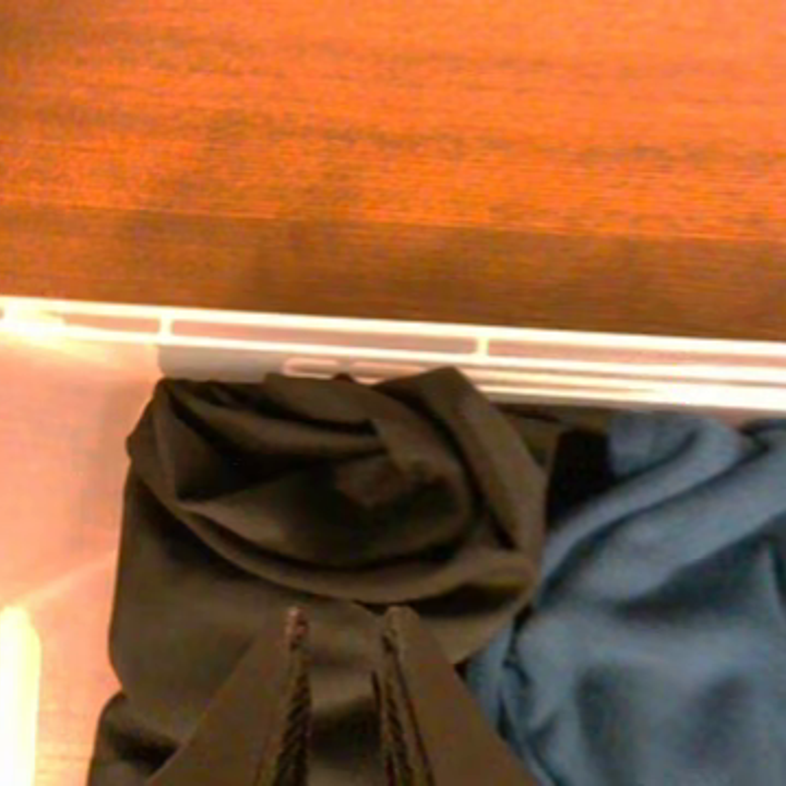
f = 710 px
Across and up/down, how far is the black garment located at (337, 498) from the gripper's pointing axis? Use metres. The sideways and vertical offset from the gripper's axis to the black garment located at (337, 498) is 0.004 metres to the left and 0.052 metres down.
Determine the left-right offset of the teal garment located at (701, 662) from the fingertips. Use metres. With respect to the gripper tips, the lateral displacement of the teal garment located at (701, 662) is 0.113 metres to the right.
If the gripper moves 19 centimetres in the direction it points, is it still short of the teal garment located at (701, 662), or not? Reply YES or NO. NO
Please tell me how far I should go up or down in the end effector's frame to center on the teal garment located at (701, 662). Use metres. In the end effector's frame, the vertical correction needed to align with the teal garment located at (701, 662) is 0.104 metres down.
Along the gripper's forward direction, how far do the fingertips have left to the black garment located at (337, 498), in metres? Along the gripper's pointing direction, the black garment located at (337, 498) lies ahead of the fingertips by 0.111 metres.
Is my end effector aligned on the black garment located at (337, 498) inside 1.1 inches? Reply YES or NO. NO
